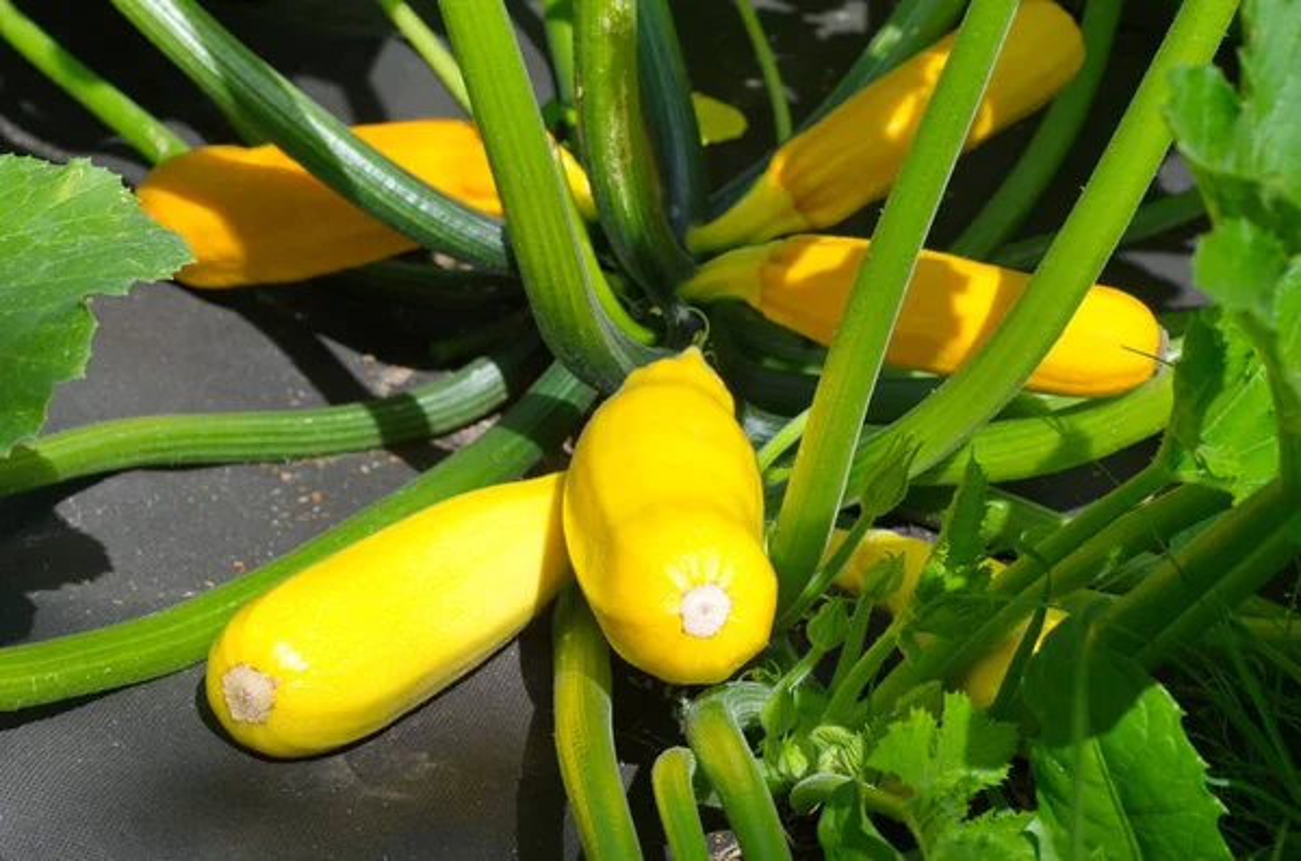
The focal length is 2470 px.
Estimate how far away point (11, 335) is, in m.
0.846
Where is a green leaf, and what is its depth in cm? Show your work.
Position in the image: (1221, 410)
Opposite edges: (1211, 309), (1237, 497)
Size in pixels = sqrt((1237 - 1211)^2 + (497 - 309)^2) = 190 px
Actual size: about 6.0 cm
Distance = focal length * actual size / size in pixels = 2470 * 6.0 / 190 = 78.0 cm
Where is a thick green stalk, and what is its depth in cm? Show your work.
Position in the image: (1039, 437)
Opposite edges: (770, 480), (1169, 410)
Size in pixels = sqrt((1169 - 770)^2 + (480 - 410)^2) = 405 px
Actual size: about 16.7 cm
Distance = focal length * actual size / size in pixels = 2470 * 16.7 / 405 = 101.8 cm
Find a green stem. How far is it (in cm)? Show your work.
Position in the image: (1061, 569)
Opposite edges: (866, 703), (1195, 486)
Size in pixels = sqrt((1195 - 866)^2 + (703 - 486)^2) = 394 px
Actual size: about 13.4 cm
Distance = focal length * actual size / size in pixels = 2470 * 13.4 / 394 = 84.0 cm
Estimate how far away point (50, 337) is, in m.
0.844
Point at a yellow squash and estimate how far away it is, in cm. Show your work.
Position in the image: (937, 313)
Opposite edges: (699, 270), (1158, 352)
Size in pixels = sqrt((1158 - 699)^2 + (352 - 270)^2) = 466 px
Actual size: about 19.2 cm
Distance = focal length * actual size / size in pixels = 2470 * 19.2 / 466 = 101.8 cm
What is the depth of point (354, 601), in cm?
91.4
